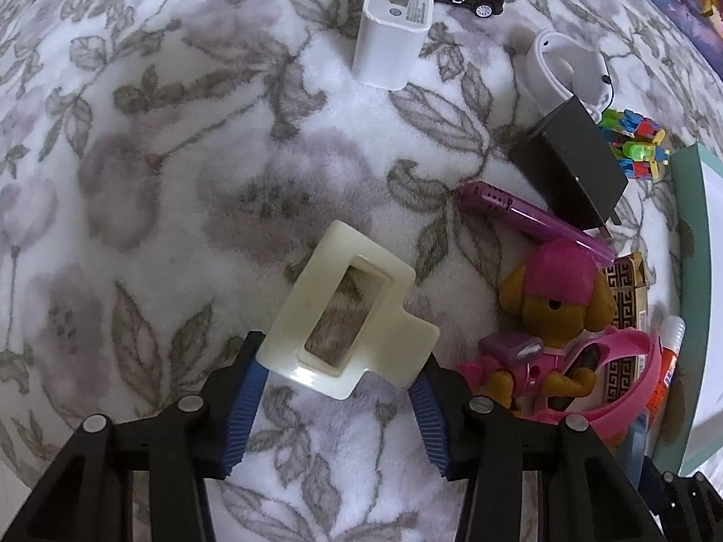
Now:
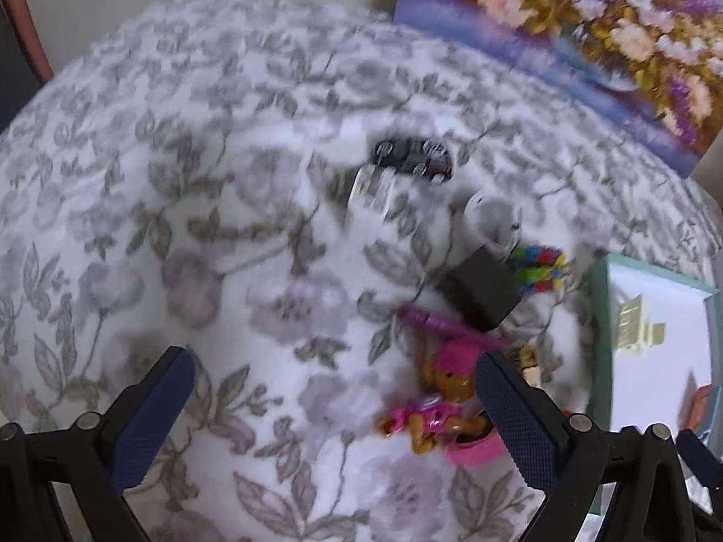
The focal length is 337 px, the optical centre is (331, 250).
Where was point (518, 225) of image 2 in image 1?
[607, 79]
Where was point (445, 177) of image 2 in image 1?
[493, 11]
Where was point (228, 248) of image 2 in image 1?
[170, 116]
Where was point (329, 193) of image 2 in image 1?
[326, 22]
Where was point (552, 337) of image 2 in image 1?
[645, 243]
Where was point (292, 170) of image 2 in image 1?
[268, 0]
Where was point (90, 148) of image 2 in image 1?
[11, 51]
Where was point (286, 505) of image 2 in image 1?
[298, 516]
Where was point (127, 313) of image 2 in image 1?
[40, 247]
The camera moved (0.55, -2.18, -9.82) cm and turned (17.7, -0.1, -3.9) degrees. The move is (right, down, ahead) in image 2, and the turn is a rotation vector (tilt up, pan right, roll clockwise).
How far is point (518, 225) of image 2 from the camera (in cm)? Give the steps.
Same point in image 1: (607, 79)
Lens distortion: too large to triangulate
Depth by eye ≈ 23.1 cm
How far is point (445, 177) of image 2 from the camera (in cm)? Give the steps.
Same point in image 1: (493, 11)
Lens distortion: too large to triangulate
Depth by eye ≈ 28.0 cm
